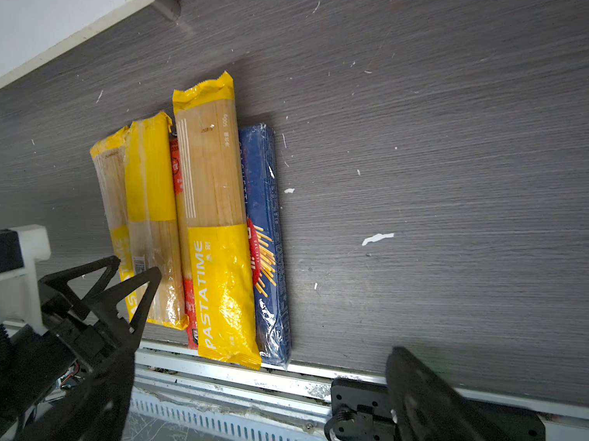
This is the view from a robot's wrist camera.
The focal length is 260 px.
* **the dark blue Barilla pack grasp width:** 3.8 centimetres
* **estimated 3D distance, the yellow pasta package near (203, 104) to the dark blue Barilla pack near (257, 136):** 6.8 centimetres
* **the yellow pasta package near (203, 104) depth value:** 29.1 centimetres
* **the dark blue Barilla pack longest dimension:** 26.8 centimetres
